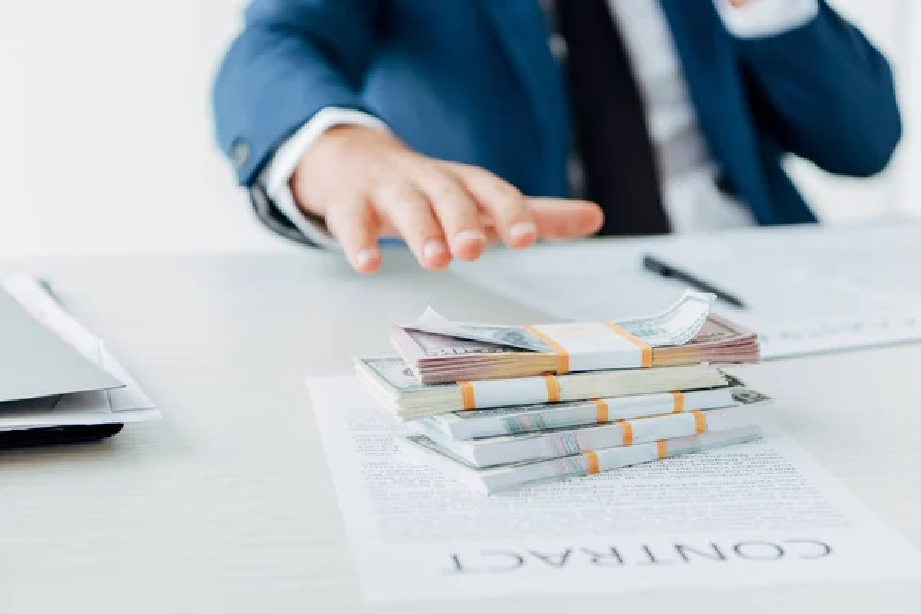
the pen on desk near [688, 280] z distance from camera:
1.178 m
